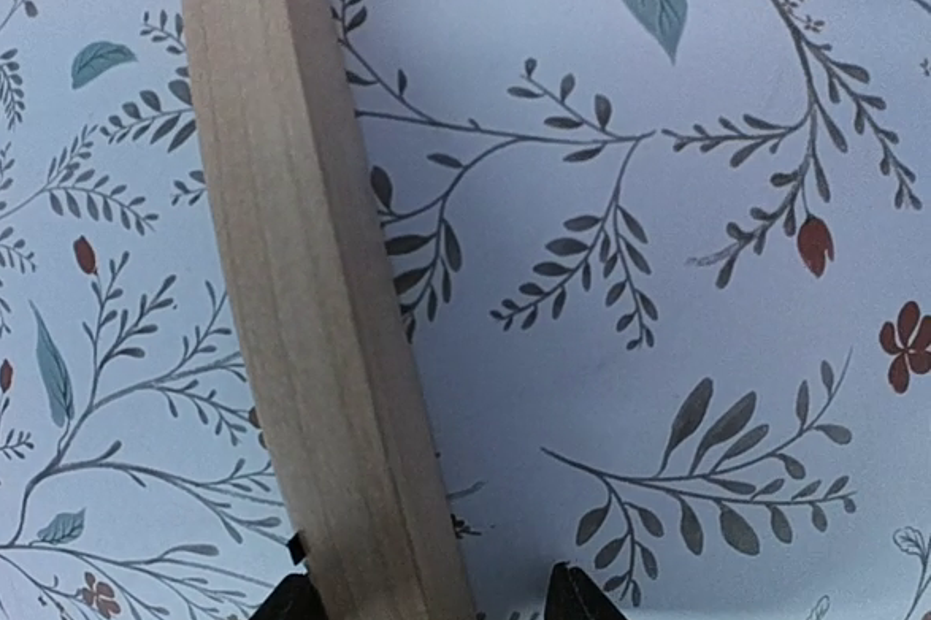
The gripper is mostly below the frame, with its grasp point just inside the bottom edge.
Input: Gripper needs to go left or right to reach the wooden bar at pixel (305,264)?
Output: Easy: left.
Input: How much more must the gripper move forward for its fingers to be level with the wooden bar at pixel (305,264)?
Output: 1.1cm forward.
